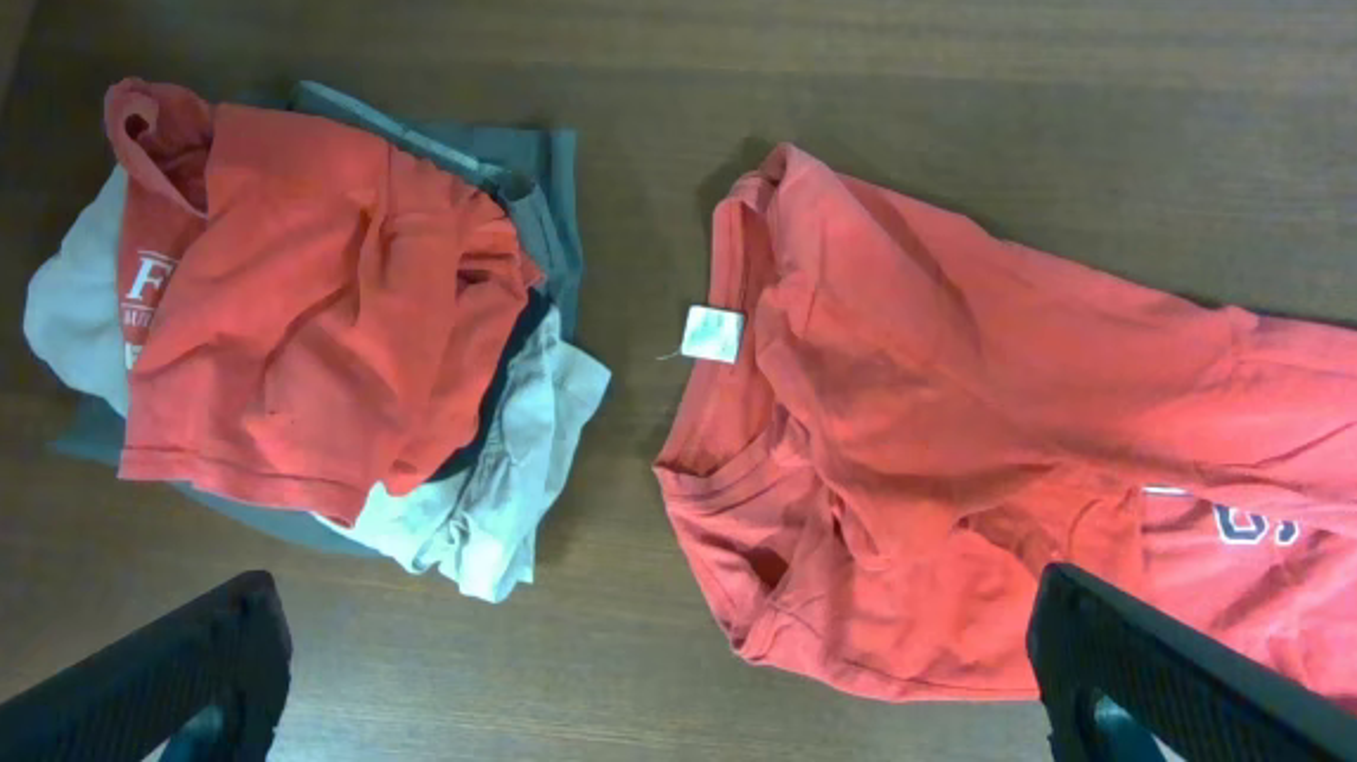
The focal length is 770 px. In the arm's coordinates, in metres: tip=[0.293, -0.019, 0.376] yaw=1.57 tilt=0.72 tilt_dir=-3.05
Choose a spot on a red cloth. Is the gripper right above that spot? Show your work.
Red cloth: pixel (972, 386)
Where the gripper would land: (713, 559)
Offset right in the picture ≈ 0.153 m
Offset up in the picture ≈ 0.098 m
Picture right, in the arm's axes = (cos(yaw), sin(yaw)) = (cos(1.57), sin(1.57)) = (0.001, 1.000)
Picture up, in the arm's axes = (-sin(yaw), cos(yaw)) = (-1.000, 0.001)
Move = offset right × picture right + offset up × picture up = 0.153 × (0.001, 1.000) + 0.098 × (-1.000, 0.001) = (-0.098, 0.153) m
Goal = tip + move = (0.293, -0.019) + (-0.098, 0.153) = (0.195, 0.134) m
Length of the move = √((-0.098)² + 0.153²) = 0.182 m
Lined up (within 0.02 m)? 0.182 ≥ 0.02, so no
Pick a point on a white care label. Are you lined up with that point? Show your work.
White care label: pixel (714, 325)
Where the gripper would land: (713, 559)
Offset right in the picture ≈ 0.002 m
Offset up in the picture ≈ 0.144 m
Picture right, in the arm's axes = (cos(yaw), sin(yaw)) = (cos(1.57), sin(1.57)) = (0.001, 1.000)
Picture up, in the arm's axes = (-sin(yaw), cos(yaw)) = (-1.000, 0.001)
Move = offset right × picture right + offset up × picture up = 0.002 × (0.001, 1.000) + 0.144 × (-1.000, 0.001) = (-0.144, 0.002) m
Goal = tip + move = (0.293, -0.019) + (-0.144, 0.002) = (0.149, -0.017) m
Length of the move = √((-0.144)² + 0.002²) = 0.144 m
Lined up (within 0.02 m)? 0.144 ≥ 0.02, so no
